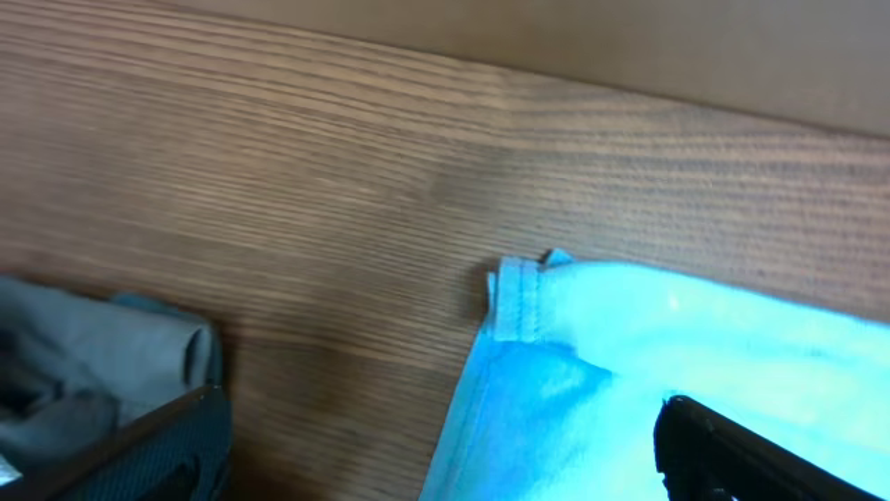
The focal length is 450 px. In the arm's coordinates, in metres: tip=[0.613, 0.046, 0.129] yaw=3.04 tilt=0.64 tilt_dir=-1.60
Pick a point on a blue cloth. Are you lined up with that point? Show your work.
Blue cloth: at (609, 336)
Going straight down, the gripper lands at: (458, 367)
Error right in the image ~ 0.073 m
Error up in the image ~ 0.015 m
Image right, in the arm's axes = (cos(yaw), sin(yaw)) = (cos(3.04), sin(3.04)) = (-0.995, 0.101)
Image up, in the arm's axes = (-sin(yaw), cos(yaw)) = (-0.101, -0.995)
Move = error right * image right + error up * image up = 0.073 * (-0.995, 0.101) + 0.015 * (-0.101, -0.995) = (-0.074, -0.008) m
New position = tip + move = (0.613, 0.046) + (-0.074, -0.008) = (0.539, 0.038) m
Length of the move = sqrt((-0.074)**2 + (-0.008)**2) = 0.074 m
Lined up (within 0.02 m)? 0.074 >= 0.02, so no
